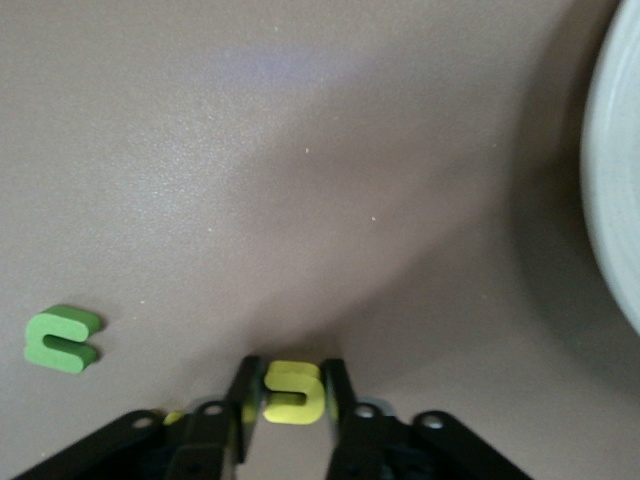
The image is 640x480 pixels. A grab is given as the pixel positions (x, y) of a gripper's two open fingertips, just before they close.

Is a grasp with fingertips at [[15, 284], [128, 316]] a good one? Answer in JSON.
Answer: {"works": false, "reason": "slips"}

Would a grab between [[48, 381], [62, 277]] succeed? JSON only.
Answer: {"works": true}

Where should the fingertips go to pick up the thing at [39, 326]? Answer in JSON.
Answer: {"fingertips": [[12, 319], [123, 350]]}

